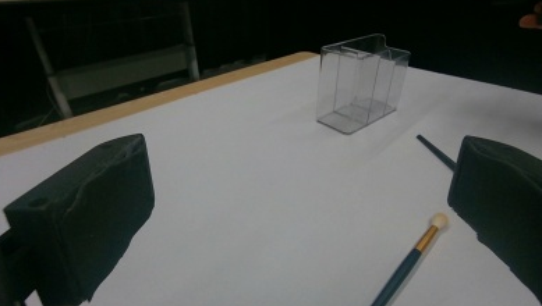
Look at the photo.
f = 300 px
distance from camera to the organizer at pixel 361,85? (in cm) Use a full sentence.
Measured from the camera, the organizer at pixel 361,85 is 36.3 cm away.
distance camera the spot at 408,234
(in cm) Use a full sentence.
Measured from the camera, the spot at 408,234 is 25.4 cm away.
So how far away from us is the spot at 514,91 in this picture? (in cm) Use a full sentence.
Measured from the camera, the spot at 514,91 is 51.7 cm away.
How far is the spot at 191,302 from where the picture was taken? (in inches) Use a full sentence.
The estimated depth of the spot at 191,302 from the camera is 8.1 in.
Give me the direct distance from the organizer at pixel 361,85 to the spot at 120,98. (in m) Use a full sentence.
Going straight from the organizer at pixel 361,85 to the spot at 120,98 covers 2.047 m.
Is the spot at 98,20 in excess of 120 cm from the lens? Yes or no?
Yes.
